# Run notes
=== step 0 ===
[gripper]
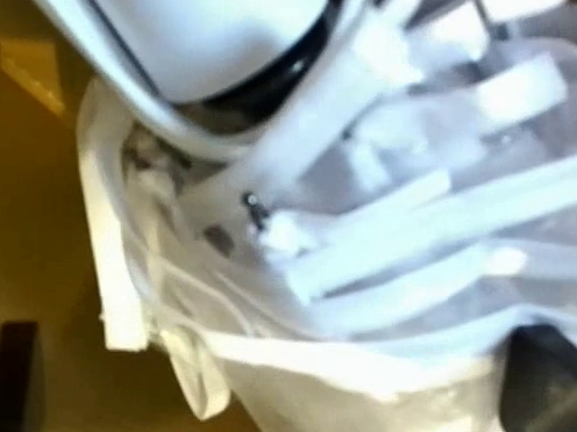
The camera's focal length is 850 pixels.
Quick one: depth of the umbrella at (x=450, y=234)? 15.0 centimetres
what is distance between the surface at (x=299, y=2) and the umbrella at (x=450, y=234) 4.6 centimetres
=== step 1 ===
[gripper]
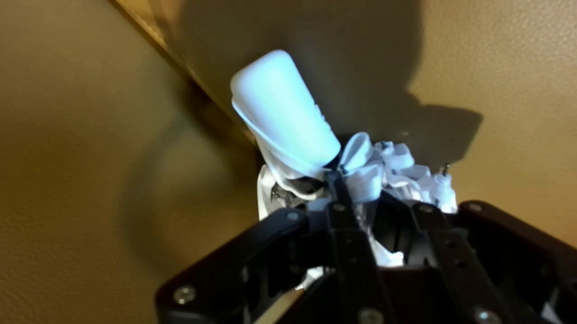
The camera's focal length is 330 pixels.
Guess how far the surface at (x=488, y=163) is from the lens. 16.4 centimetres
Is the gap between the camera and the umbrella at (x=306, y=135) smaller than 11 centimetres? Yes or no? no
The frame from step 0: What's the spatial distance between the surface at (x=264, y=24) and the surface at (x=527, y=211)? 5.3 centimetres
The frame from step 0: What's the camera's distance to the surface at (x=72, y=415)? 18.8 centimetres
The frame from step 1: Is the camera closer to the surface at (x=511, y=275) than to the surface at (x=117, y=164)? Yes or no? yes
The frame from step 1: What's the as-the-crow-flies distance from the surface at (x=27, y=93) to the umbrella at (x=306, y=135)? 12.4 centimetres
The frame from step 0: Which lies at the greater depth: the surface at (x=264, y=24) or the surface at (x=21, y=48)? the surface at (x=21, y=48)
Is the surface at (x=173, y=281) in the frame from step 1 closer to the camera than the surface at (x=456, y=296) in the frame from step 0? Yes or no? yes
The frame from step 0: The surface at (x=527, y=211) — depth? 15.0 centimetres
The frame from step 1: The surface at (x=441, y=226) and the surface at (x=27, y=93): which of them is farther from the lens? the surface at (x=27, y=93)
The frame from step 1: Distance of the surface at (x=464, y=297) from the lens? 7.5 centimetres
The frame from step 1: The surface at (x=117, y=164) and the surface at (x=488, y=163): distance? 18.1 centimetres
